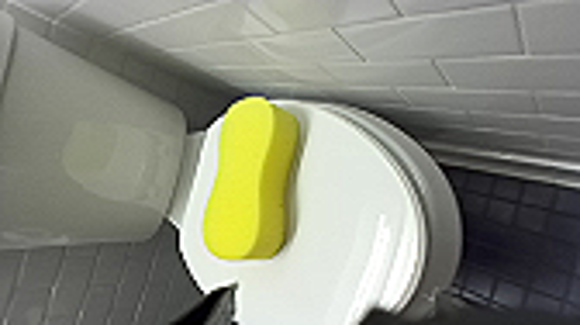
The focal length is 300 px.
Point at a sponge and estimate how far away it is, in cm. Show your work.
Location: (250, 178)
Endpoints: (240, 257), (263, 99)
Size in pixels = sqrt((263 - 240)^2 + (257 - 99)^2) = 160 px
True size ≈ 22.3 cm
Depth = focal length * true size / size in pixels = 300 * 22.3 / 160 = 41.8 cm
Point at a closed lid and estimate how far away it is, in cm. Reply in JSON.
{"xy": [346, 233], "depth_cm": 37.5}
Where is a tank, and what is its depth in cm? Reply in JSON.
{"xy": [88, 157], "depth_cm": 56.9}
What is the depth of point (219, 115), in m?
0.944
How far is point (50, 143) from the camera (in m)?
0.519
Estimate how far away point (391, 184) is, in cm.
35.0
